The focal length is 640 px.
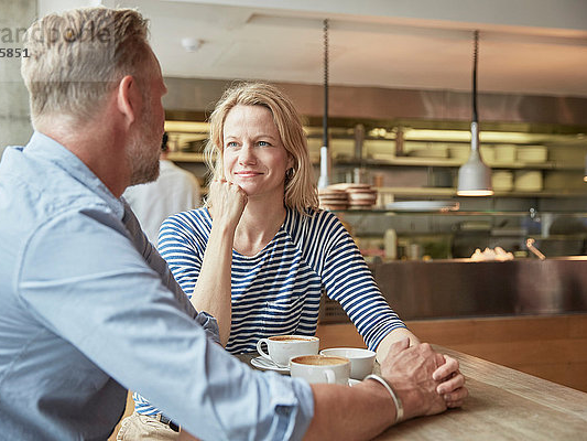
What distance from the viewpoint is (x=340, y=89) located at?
18.0 ft

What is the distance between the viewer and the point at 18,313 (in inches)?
31.0

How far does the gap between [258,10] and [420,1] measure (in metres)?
0.91

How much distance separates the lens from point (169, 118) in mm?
5437

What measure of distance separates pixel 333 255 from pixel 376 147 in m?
4.79

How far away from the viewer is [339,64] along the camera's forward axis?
4834 millimetres

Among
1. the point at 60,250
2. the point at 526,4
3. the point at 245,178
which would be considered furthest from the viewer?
the point at 526,4

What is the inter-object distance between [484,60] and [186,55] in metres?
2.17

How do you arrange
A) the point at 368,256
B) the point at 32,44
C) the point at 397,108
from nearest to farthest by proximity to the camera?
the point at 32,44 < the point at 368,256 < the point at 397,108

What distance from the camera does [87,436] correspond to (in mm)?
916

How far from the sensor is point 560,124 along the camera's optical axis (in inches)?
243

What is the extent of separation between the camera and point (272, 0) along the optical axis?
130 inches

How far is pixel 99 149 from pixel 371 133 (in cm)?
554

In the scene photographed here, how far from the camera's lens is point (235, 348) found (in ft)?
5.28

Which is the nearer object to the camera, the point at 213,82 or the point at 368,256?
the point at 368,256

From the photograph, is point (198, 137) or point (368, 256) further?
point (198, 137)

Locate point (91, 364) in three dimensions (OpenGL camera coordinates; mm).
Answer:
(-275, -196, -861)

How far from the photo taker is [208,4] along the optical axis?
3.22 metres

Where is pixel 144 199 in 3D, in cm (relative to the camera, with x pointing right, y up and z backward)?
(-86, 12, -365)

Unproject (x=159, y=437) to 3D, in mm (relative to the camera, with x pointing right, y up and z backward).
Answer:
(-271, -437, -1279)

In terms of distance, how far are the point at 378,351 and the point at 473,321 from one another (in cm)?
164

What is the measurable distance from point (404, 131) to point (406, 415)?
5.72 m

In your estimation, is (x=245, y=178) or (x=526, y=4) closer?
(x=245, y=178)
